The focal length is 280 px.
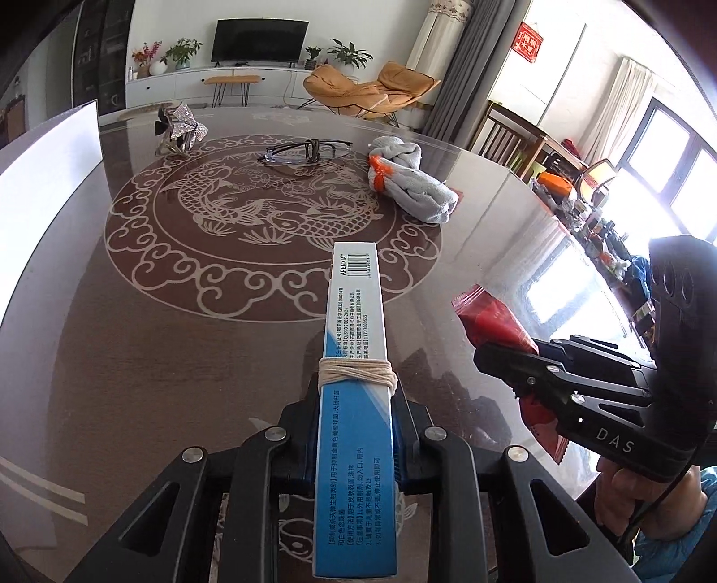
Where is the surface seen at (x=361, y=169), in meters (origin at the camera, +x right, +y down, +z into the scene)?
(0.014, -0.183, 0.325)

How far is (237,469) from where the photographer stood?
0.061 meters

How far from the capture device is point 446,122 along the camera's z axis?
6.602ft

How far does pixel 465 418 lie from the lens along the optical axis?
6.24 inches

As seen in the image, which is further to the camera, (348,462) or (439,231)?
(439,231)

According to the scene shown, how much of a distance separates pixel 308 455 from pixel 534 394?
0.119 m

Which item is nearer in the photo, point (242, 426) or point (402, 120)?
point (242, 426)

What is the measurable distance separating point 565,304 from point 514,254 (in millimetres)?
100

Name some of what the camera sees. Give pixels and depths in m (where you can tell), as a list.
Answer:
- round dark table (179, 337): 0.141 m
- long blue-and-white box (356, 314): 0.107 m
- silver bow clip (179, 126): 0.219 m
- white container (49, 180)

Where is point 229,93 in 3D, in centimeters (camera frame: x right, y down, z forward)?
(-113.0, -200.7, 177.6)

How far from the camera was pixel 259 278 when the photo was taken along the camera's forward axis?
0.181 m

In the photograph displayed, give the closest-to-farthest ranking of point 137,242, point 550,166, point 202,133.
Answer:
point 137,242
point 202,133
point 550,166

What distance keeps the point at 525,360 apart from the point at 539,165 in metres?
2.503

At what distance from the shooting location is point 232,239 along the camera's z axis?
196 mm

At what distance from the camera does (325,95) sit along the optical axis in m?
1.344

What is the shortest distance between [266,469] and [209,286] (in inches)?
5.48

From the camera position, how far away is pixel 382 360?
0.305 ft

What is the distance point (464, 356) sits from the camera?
0.188 metres
